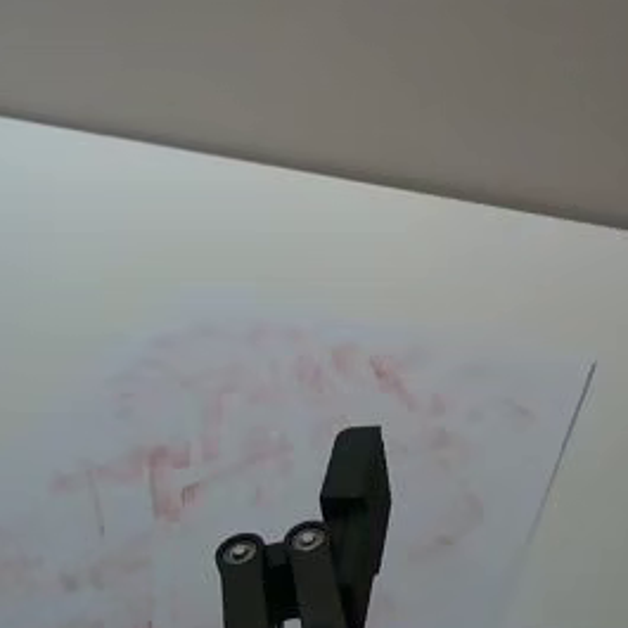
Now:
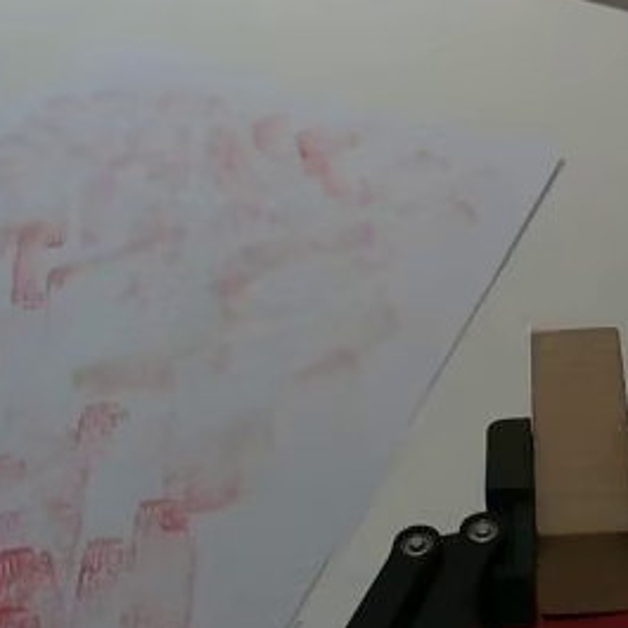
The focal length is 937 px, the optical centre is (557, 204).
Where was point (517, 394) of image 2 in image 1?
[592, 559]
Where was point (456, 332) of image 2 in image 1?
[532, 512]
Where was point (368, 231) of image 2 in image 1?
[444, 433]
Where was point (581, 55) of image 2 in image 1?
[592, 271]
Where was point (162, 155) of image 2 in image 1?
[258, 382]
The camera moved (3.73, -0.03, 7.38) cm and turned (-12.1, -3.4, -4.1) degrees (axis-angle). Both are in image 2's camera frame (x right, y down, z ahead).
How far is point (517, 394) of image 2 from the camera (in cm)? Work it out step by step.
In image 1: (592, 559)
Lens distortion: small
With the camera's turn undone = (592, 559) rotated by (12.1, 3.4, 4.1) degrees = (627, 351)
Disparity in x = 627 - 517 = 110 px
Pixels from centre = 627 - 557 = 70 px
Depth = (focal length * move right - pixels from centre * move ahead) / disparity = (937 * 3.73 - 70 * 7.38) / 110 = (3495.01 - 516.6) / 110 = 2978.41 / 110 = 27.1 cm
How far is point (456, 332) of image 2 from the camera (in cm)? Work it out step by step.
In image 1: (532, 512)
Lens distortion: small
With the camera's turn undone = (532, 512) rotated by (12.1, 3.4, 4.1) degrees = (574, 304)
Disparity in x = 574 - 456 = 118 px
Pixels from centre = 574 - 557 = 17 px
Depth = (focal length * move right - pixels from centre * move ahead) / disparity = (937 * 3.73 - 17 * 7.38) / 118 = (3495.01 - 125.46) / 118 = 3369.55 / 118 = 28.6 cm
